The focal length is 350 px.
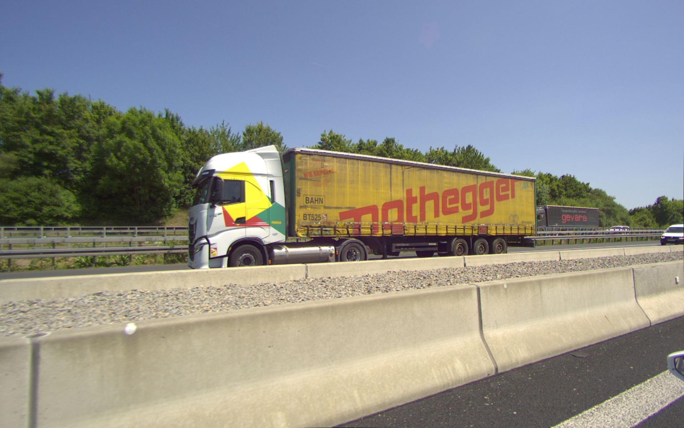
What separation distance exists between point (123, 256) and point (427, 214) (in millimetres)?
13404

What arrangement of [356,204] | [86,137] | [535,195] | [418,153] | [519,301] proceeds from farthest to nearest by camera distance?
[418,153] > [86,137] > [535,195] > [356,204] > [519,301]

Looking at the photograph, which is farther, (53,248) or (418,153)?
(418,153)

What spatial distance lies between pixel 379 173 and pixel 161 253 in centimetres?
1066

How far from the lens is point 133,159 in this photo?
105ft

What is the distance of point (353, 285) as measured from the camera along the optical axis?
4644 mm

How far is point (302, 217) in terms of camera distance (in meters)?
11.6

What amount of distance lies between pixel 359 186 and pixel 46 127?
110 feet

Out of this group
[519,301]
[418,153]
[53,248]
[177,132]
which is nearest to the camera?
[519,301]

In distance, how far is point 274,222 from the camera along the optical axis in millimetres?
11112

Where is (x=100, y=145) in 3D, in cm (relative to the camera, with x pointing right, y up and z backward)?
(-2214, 616, -3181)

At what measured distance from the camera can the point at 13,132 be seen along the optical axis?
3753cm

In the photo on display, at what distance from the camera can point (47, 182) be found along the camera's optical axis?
30.3m

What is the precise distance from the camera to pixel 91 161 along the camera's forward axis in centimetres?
3336

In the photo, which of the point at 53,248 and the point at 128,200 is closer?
the point at 53,248

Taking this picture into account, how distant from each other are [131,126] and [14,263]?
20728mm

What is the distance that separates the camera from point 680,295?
20.3ft

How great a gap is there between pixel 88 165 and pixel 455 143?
2046 inches

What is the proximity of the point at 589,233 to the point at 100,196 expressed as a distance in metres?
48.4

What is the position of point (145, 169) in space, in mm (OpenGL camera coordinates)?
(-18114, 4061, -31897)

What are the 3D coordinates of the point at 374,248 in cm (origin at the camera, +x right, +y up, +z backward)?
(113, -113, -1308)

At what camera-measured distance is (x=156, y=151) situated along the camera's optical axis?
31.3 m

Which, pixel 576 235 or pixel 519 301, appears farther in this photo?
pixel 576 235
